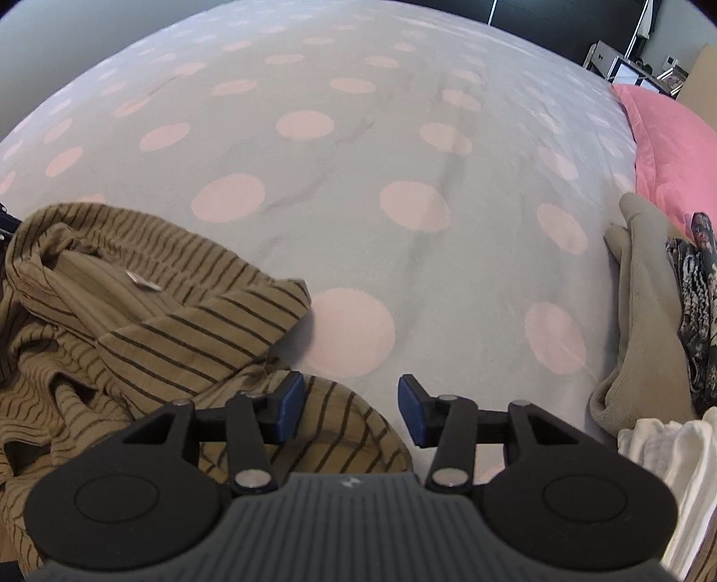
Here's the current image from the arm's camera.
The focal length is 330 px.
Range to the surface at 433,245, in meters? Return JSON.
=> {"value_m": 0.285}
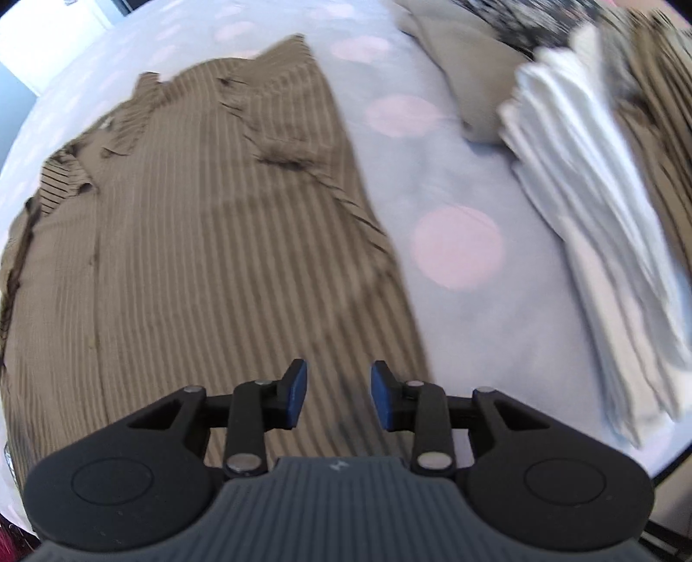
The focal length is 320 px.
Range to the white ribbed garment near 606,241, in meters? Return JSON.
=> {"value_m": 0.148}
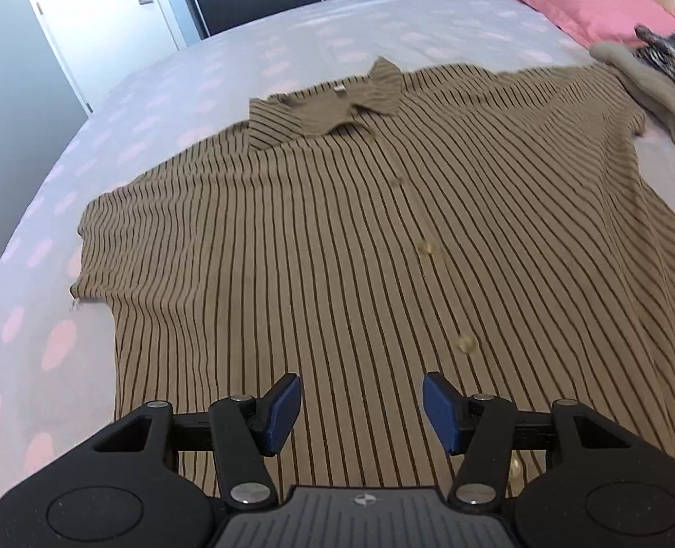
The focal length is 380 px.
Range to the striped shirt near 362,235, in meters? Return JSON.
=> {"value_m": 0.354}
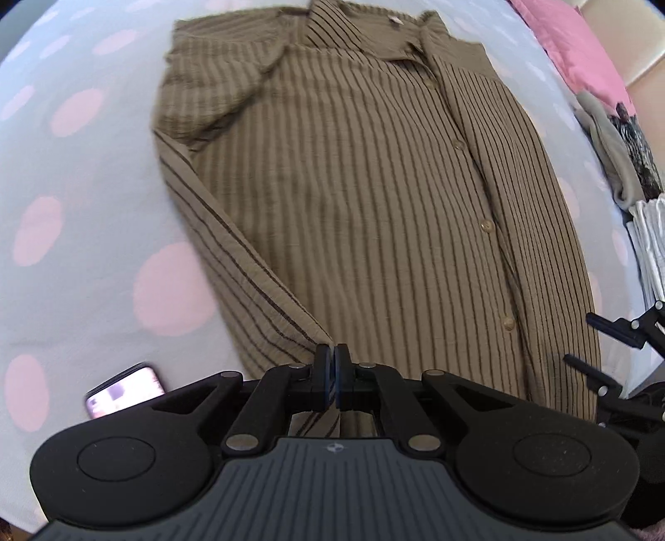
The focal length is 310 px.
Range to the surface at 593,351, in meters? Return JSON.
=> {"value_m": 0.265}
